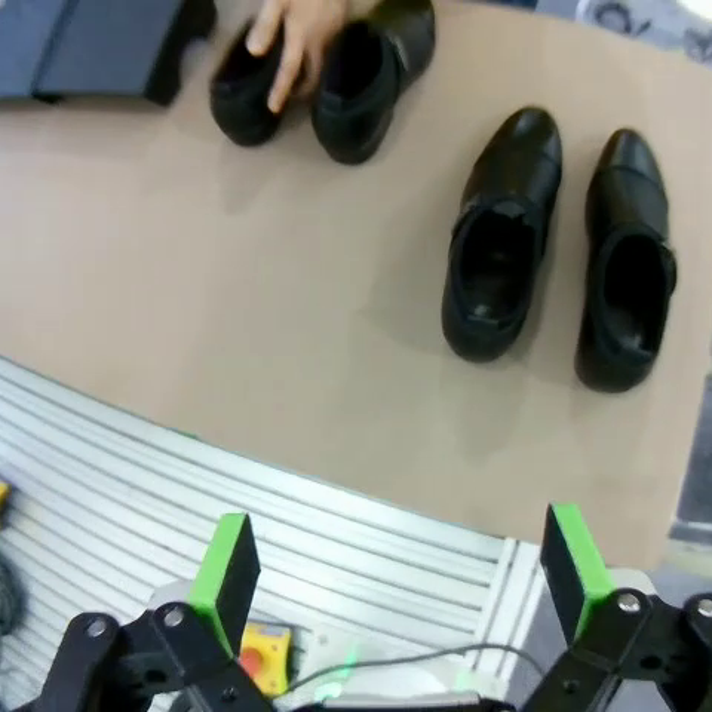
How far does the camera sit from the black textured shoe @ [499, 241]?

Depth: 47.1cm.

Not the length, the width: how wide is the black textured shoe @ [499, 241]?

Just about 7.6cm.

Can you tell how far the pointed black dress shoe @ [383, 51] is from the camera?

The pointed black dress shoe @ [383, 51] sits about 47.4cm away.

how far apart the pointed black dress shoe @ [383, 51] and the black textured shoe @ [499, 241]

About 22.6cm apart.

